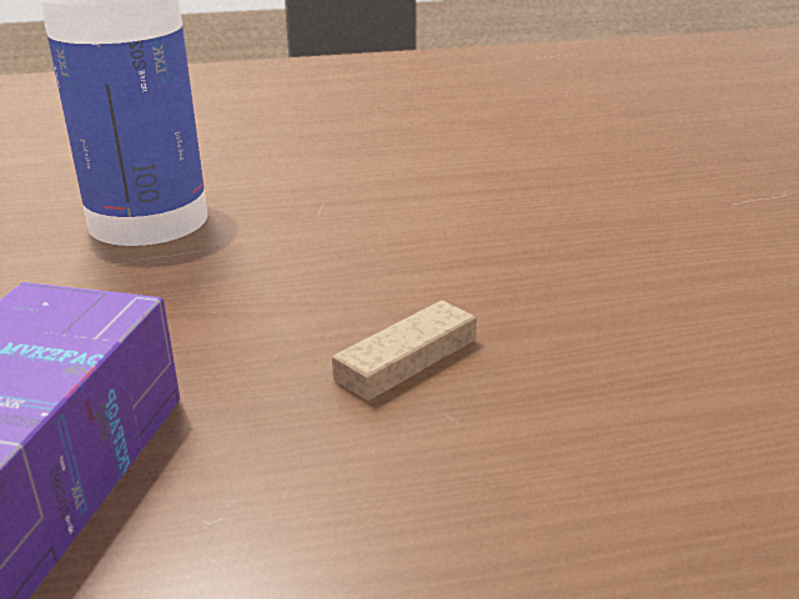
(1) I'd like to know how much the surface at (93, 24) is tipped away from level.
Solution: 90 deg
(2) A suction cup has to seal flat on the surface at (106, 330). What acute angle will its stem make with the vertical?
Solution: 0 deg
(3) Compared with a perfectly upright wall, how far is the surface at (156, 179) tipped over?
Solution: 0 deg
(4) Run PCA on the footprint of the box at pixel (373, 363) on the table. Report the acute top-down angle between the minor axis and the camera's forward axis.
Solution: 44 deg
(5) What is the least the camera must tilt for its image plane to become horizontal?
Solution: 60 deg
